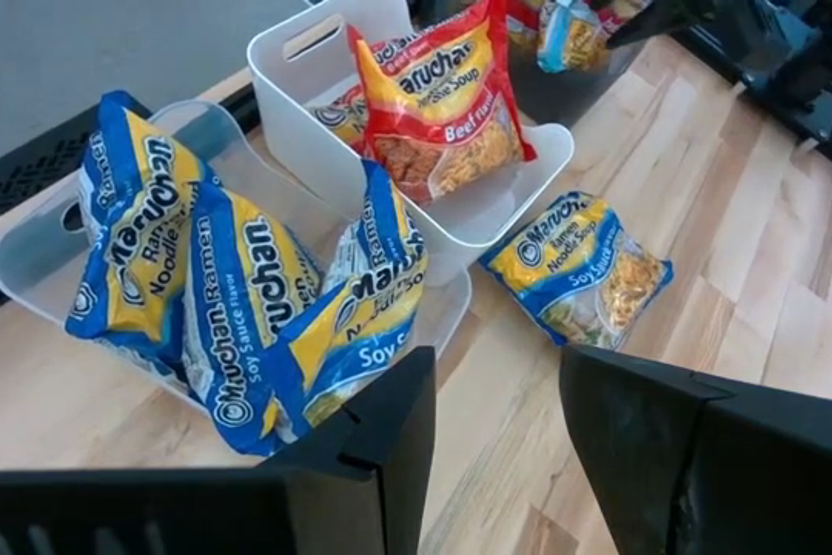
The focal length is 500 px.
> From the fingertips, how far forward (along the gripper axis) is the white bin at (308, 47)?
284 millimetres
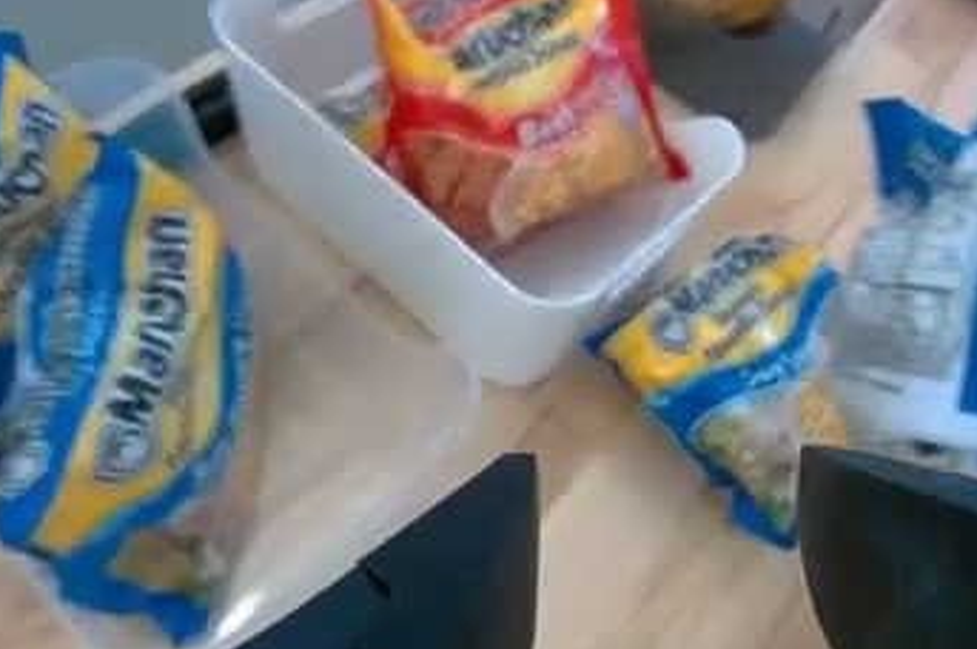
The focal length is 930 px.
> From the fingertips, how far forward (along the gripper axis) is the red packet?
285 millimetres
